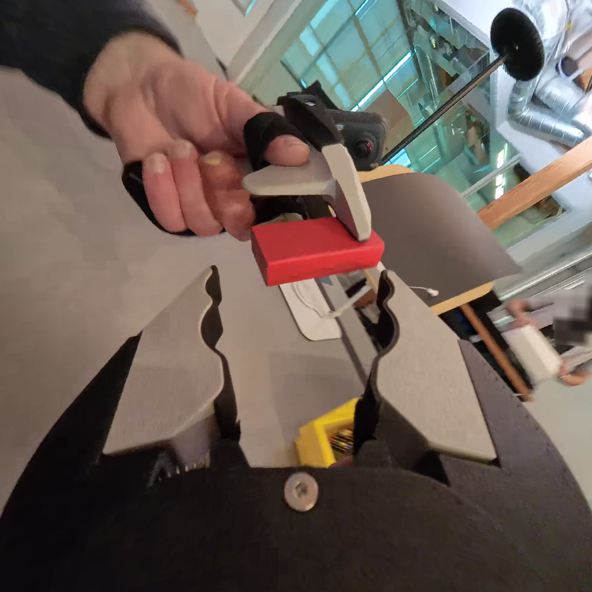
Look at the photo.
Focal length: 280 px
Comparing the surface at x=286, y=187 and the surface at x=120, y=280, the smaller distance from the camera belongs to the surface at x=286, y=187.
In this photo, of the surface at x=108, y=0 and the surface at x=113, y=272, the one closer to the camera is the surface at x=108, y=0.
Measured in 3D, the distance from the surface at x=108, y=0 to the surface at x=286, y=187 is eighteen centimetres.
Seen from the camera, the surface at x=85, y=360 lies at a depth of twenty-three centimetres.
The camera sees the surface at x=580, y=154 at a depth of two hundred twenty centimetres.
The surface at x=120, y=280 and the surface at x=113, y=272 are one centimetre apart.
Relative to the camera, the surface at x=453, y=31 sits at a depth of three hundred seventy-one centimetres.
